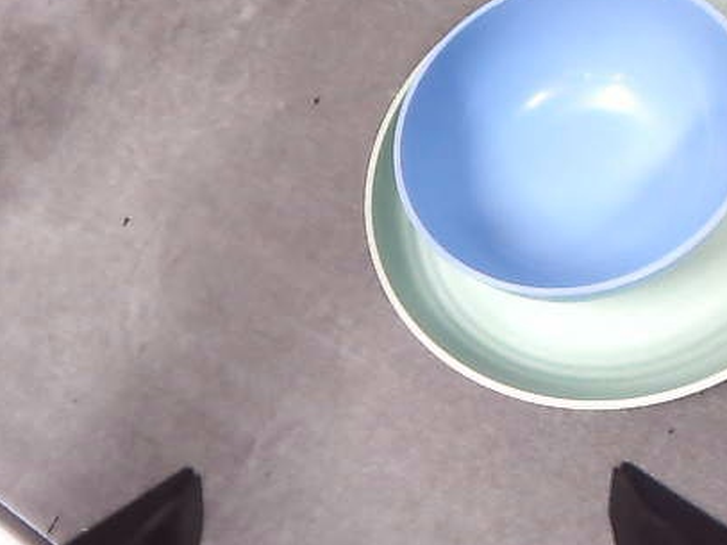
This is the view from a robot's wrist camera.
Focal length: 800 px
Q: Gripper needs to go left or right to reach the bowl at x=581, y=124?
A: right
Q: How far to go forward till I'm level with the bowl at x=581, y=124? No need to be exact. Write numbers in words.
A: twenty-seven centimetres
